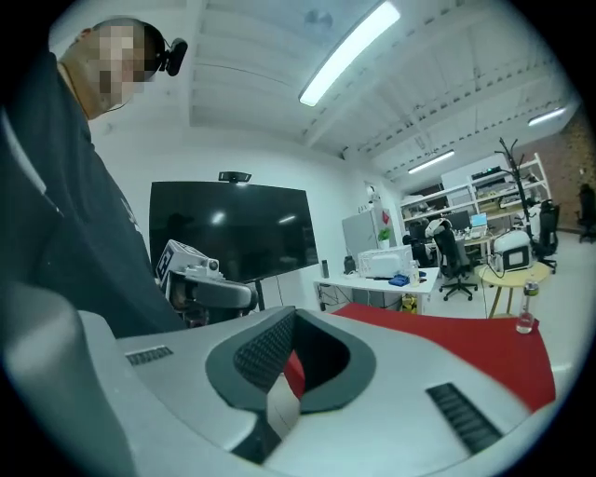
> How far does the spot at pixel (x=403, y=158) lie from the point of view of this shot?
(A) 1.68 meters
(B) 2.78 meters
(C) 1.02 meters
B
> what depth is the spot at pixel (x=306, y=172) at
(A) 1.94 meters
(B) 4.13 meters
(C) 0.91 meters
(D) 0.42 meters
A
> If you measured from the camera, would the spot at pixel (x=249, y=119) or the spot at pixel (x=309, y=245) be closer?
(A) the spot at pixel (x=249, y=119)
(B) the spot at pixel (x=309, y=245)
B
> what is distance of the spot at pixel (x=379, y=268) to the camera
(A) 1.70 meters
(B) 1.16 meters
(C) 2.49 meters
B
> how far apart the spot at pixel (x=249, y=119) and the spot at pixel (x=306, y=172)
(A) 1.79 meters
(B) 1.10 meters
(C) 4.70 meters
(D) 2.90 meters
B
